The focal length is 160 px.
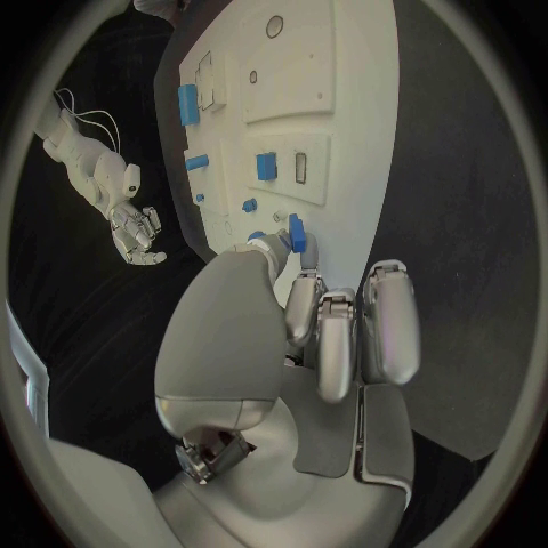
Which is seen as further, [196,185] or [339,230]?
[196,185]

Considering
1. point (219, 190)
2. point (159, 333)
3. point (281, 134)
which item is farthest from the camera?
point (159, 333)

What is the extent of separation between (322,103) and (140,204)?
0.89 m

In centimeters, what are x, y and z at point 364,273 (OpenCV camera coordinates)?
(8.6, -0.1, 13.9)

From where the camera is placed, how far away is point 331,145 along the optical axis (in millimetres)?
109

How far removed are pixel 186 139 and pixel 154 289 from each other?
817 millimetres

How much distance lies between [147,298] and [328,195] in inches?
40.56

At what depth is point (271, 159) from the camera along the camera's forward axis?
0.14m

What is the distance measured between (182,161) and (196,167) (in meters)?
0.19

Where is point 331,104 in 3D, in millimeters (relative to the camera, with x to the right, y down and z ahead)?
(42, -104, 88)

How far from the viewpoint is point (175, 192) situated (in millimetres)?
452

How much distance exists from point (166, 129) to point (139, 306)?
0.78 metres

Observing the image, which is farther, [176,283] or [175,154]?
[176,283]

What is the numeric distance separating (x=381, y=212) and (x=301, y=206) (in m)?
0.08

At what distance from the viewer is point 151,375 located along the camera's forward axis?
49.6cm

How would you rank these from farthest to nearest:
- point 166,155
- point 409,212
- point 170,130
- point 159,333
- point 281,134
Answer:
point 159,333, point 166,155, point 170,130, point 281,134, point 409,212

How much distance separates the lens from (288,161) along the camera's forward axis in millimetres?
136

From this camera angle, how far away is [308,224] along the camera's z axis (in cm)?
16.3

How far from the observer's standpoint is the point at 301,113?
0.350 ft

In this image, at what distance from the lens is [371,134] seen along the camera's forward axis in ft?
0.28

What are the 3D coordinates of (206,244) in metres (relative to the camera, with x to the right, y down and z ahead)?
(-0.200, -0.068, 0.412)

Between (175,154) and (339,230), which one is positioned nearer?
(339,230)

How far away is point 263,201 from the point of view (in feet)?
0.64
